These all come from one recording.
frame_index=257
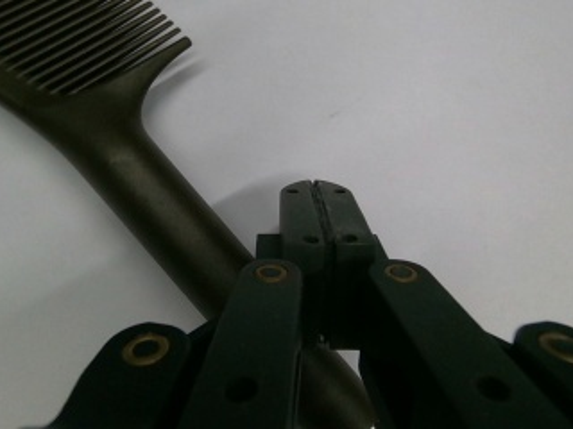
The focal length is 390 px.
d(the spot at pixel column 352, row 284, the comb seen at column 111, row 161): 6 cm
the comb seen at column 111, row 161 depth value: 9 cm
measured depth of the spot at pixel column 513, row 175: 14 cm
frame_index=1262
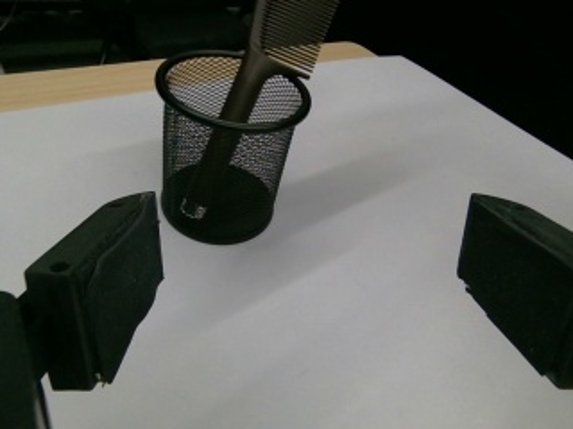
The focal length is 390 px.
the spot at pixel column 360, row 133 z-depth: 41 cm
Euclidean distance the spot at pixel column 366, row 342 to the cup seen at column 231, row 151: 14 cm
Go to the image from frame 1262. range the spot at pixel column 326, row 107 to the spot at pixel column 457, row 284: 24 cm
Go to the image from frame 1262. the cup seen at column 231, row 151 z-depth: 21 cm
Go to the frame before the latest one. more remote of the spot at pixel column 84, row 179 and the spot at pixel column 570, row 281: the spot at pixel column 570, row 281
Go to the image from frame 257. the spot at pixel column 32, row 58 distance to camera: 10 cm
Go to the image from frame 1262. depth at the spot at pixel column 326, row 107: 43 cm
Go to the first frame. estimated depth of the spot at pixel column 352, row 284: 7 cm
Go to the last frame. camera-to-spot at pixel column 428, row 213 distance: 34 cm
